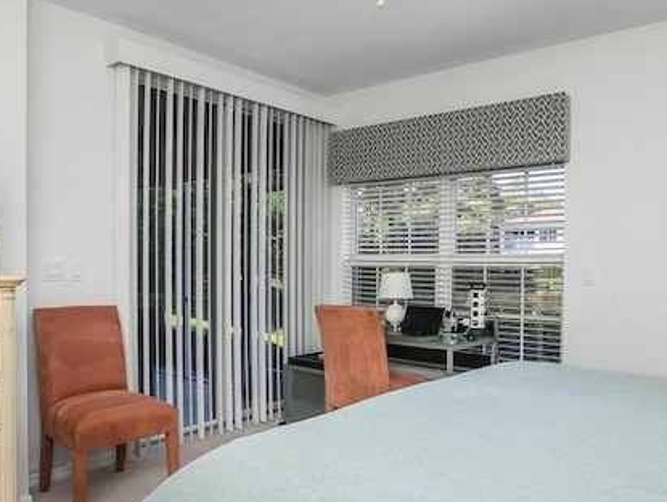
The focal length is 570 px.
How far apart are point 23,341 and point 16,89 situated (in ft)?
4.02

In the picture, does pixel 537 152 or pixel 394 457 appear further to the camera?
pixel 537 152

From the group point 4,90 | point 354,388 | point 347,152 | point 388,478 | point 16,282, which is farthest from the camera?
point 347,152

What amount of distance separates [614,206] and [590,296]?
56cm

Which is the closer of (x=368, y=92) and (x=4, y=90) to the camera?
(x=4, y=90)

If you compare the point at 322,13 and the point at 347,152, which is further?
the point at 347,152

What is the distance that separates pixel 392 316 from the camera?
12.9 feet

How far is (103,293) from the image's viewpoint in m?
3.44

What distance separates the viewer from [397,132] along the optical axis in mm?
4240

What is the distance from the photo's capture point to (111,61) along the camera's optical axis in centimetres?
341

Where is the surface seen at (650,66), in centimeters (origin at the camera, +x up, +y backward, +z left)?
(105, -319, -181)

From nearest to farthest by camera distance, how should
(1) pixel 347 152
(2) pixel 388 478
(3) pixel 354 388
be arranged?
(2) pixel 388 478 < (3) pixel 354 388 < (1) pixel 347 152

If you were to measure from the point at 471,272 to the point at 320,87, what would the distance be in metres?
1.89

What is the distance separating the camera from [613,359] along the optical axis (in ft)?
10.7

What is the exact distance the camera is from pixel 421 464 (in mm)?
1208

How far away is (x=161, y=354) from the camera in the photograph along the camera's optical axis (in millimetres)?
3628

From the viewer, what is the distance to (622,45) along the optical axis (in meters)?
3.29

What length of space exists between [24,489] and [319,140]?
310 cm

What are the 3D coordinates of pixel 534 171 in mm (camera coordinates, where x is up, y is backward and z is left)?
(523, -3706, -1324)

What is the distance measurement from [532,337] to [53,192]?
2.98m

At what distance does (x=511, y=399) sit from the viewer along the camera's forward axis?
70.3 inches

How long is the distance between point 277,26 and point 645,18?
6.82 feet

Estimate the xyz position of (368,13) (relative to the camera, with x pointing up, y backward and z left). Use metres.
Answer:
(1.31, -3.21, -0.20)
